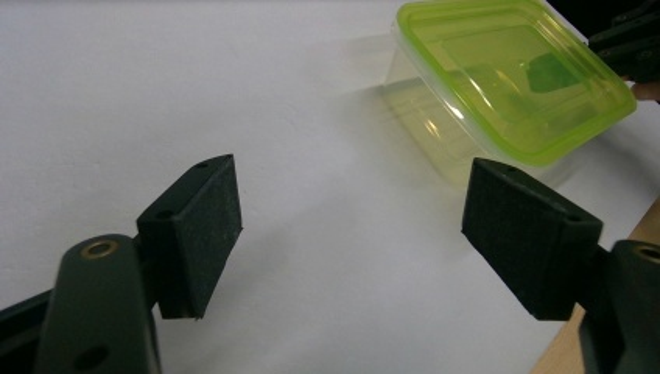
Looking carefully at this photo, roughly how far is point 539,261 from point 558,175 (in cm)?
20.4

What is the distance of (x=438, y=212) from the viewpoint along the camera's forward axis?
7.02 inches

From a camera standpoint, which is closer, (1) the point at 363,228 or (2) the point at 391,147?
(1) the point at 363,228

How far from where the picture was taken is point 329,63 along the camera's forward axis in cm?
21.0

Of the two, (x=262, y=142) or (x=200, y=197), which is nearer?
(x=200, y=197)

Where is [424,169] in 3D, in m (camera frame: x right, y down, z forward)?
(0.053, -0.010, 0.192)

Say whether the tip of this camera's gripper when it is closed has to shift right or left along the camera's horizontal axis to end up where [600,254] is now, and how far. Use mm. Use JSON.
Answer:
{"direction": "right", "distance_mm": 52}

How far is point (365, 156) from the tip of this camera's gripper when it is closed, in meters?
0.074

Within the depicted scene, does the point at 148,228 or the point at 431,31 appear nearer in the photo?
the point at 148,228

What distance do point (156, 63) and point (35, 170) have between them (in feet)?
0.236

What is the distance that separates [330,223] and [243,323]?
0.180 ft

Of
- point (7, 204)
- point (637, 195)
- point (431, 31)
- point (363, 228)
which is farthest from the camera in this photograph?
point (637, 195)

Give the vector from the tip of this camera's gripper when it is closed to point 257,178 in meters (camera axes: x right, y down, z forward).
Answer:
(-0.037, 0.001, 0.041)

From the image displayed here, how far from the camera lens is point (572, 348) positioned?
165 mm

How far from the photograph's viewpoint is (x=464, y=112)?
150 millimetres

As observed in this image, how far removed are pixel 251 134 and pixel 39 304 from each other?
0.111 metres

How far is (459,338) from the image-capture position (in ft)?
0.476

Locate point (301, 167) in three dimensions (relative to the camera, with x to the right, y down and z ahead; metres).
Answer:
(-0.014, -0.009, 0.161)

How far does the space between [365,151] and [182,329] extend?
0.387 feet

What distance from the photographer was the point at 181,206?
0.072 m

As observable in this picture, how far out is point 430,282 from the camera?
15.4 cm

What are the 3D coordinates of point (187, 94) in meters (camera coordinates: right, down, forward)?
(-0.067, -0.044, 0.158)

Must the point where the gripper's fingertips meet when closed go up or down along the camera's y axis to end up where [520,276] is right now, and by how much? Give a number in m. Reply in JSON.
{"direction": "down", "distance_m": 0.026}

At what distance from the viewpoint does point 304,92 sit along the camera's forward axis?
0.617ft

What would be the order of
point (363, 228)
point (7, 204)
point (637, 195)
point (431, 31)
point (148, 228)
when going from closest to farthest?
1. point (148, 228)
2. point (7, 204)
3. point (363, 228)
4. point (431, 31)
5. point (637, 195)

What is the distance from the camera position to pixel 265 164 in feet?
0.506

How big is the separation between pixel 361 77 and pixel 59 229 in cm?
17.3
